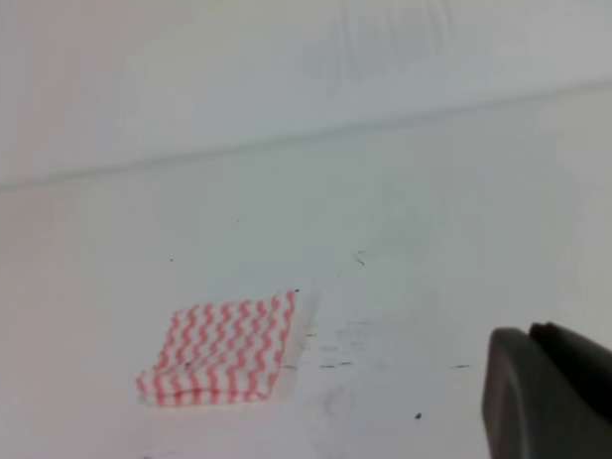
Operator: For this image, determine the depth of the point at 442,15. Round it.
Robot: 0.69 metres
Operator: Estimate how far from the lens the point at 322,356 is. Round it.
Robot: 0.42 metres
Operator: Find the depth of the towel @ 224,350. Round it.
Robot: 0.45 metres
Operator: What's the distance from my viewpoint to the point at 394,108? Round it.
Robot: 0.76 metres
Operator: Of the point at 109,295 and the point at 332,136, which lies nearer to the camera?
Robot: the point at 109,295
